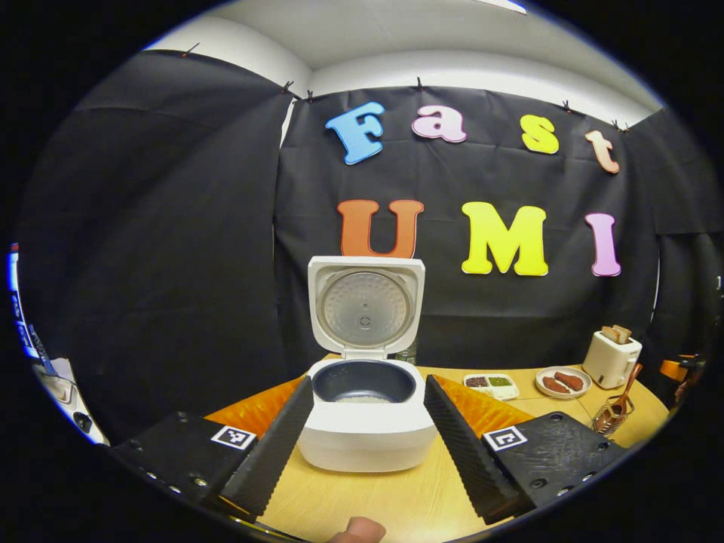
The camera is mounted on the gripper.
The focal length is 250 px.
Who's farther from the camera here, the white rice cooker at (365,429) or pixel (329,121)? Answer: The more distant is pixel (329,121).
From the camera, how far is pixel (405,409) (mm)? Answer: The camera is 271 mm from pixel (405,409).
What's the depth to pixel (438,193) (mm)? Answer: Estimated at 788 mm.
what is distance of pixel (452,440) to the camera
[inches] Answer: Approximately 3.2 in.
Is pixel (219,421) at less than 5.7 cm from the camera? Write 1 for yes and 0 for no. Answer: 0
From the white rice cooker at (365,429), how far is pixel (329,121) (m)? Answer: Roughly 1.152 m.
